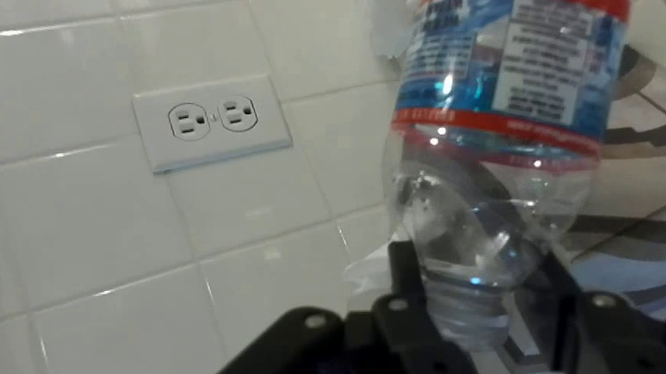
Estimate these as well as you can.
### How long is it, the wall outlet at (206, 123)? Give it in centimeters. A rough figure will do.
I'd guess 11 centimeters.

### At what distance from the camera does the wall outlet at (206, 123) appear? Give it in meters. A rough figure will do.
About 0.44 meters.

